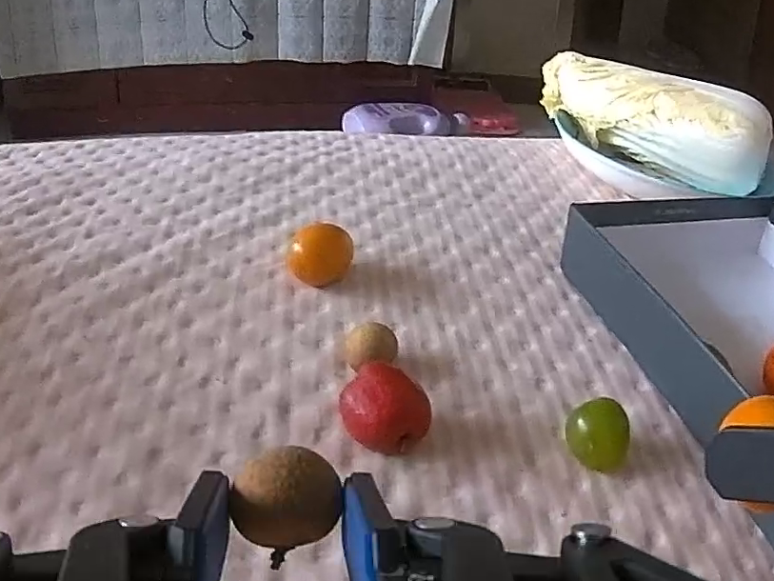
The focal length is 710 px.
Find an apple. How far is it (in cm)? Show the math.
Position in the image: (386, 411)
Opposite edges: (350, 381), (419, 439)
Size in pixels = √((419 − 350)² + (439 − 381)²) = 90 px
Actual size ≈ 3.5 cm
Depth = focal length × actual size / size in pixels = 710 × 3.5 / 90 = 27.6 cm
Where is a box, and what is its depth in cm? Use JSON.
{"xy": [698, 288], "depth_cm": 37.2}
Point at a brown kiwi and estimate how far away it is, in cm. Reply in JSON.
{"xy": [286, 493], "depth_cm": 14.3}
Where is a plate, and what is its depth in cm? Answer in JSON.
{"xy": [629, 180], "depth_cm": 44.9}
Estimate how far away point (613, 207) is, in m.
0.38
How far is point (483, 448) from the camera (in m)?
0.28
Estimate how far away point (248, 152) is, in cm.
52.1
